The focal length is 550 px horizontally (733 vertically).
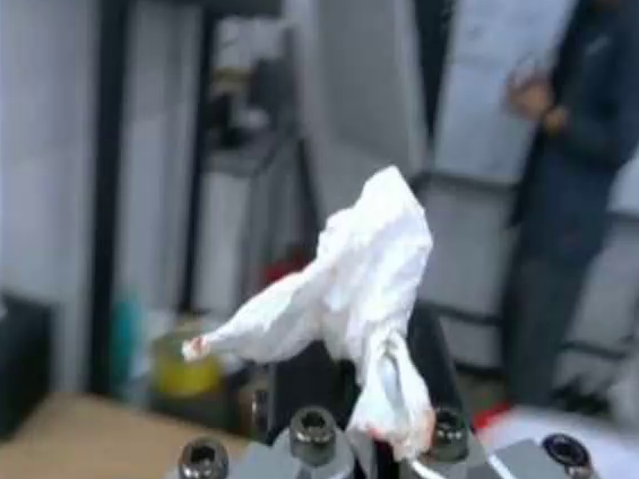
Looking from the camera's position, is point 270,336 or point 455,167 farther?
point 455,167

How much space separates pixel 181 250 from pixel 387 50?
0.730 m

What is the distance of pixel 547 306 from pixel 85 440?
1720 mm

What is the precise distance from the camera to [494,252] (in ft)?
10.160

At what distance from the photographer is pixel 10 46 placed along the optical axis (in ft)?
2.310

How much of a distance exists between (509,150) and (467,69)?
1.271ft

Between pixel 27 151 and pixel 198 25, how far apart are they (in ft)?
1.924

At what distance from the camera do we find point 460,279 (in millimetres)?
3217

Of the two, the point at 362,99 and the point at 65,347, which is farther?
the point at 362,99

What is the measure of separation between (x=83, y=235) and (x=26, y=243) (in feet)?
0.545

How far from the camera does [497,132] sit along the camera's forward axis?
2938 millimetres

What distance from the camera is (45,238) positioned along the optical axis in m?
0.853

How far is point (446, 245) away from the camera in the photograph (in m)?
3.163

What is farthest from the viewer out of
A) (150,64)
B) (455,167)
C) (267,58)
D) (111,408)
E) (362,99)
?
(455,167)

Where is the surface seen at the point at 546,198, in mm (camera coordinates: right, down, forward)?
(792, -106, 1978)

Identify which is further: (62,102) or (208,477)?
(62,102)

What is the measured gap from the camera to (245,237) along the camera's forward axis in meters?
1.894

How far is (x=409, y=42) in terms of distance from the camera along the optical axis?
156.0 cm

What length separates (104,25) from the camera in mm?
742

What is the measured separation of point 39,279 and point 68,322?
80 millimetres

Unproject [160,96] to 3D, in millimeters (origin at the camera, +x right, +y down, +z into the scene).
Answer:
(-348, -232, 1202)

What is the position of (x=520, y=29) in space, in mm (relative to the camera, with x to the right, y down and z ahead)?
(991, -775, 2834)

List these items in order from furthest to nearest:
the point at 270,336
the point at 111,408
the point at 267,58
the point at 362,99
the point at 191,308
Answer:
the point at 267,58
the point at 362,99
the point at 191,308
the point at 111,408
the point at 270,336
